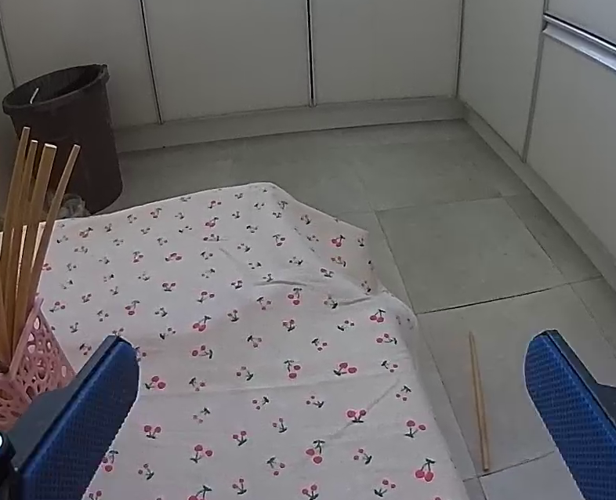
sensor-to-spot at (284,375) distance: 14.6 inches
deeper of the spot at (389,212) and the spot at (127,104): The spot at (127,104)
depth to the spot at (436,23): 43.7 inches
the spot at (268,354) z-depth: 15.2 inches
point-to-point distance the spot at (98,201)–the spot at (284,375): 32.6 inches
